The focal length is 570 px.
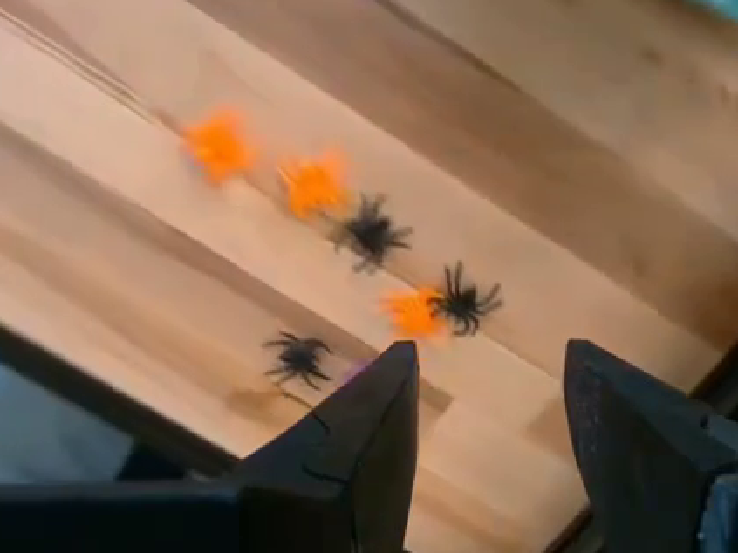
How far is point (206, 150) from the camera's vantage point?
0.25 m

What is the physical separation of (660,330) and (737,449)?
20.1 cm

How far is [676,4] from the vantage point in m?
0.20

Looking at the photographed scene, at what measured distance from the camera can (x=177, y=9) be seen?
9.23 inches

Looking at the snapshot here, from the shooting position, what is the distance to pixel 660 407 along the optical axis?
7.2 centimetres

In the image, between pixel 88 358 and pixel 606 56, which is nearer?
pixel 606 56

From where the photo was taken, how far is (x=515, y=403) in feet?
0.88

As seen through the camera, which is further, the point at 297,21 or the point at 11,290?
the point at 11,290

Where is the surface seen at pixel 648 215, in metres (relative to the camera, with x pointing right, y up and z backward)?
(0.117, 0.026, -0.224)

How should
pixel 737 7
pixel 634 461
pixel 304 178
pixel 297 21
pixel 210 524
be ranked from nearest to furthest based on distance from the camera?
pixel 210 524 → pixel 634 461 → pixel 737 7 → pixel 297 21 → pixel 304 178

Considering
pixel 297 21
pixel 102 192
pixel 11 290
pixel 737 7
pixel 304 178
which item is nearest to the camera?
pixel 737 7

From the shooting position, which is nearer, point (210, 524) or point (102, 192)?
point (210, 524)

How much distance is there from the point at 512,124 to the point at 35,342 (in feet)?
0.84

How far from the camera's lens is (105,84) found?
251 mm

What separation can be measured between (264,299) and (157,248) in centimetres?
5.3

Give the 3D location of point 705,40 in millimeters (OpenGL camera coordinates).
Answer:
(128, 90, -198)

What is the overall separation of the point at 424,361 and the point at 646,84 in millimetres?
153

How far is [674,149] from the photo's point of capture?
0.701ft

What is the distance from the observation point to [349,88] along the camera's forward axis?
23.1cm

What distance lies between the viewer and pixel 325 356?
0.28 m

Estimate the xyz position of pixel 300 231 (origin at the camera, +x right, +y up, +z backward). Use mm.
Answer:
(-29, 20, -257)

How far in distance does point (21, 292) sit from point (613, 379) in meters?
0.29

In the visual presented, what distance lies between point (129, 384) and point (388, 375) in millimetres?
253
